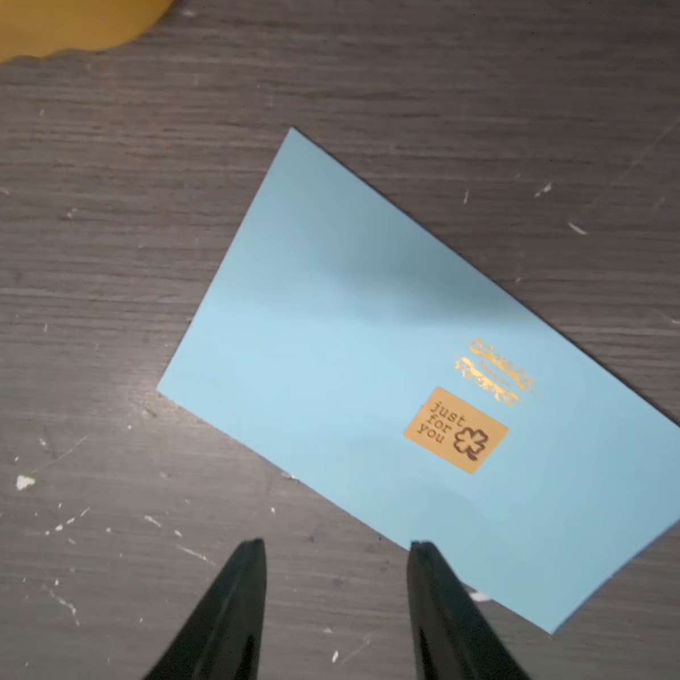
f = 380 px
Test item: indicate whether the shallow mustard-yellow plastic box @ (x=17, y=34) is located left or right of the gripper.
left
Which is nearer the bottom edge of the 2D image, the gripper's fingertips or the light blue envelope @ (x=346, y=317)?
the gripper's fingertips
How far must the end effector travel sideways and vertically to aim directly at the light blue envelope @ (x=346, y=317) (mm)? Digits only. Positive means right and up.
(-2, 29)
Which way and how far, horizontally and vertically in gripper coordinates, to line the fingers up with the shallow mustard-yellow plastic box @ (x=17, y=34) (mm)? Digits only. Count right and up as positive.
(-92, 112)
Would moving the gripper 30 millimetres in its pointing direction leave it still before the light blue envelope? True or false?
true
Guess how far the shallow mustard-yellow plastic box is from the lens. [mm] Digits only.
105
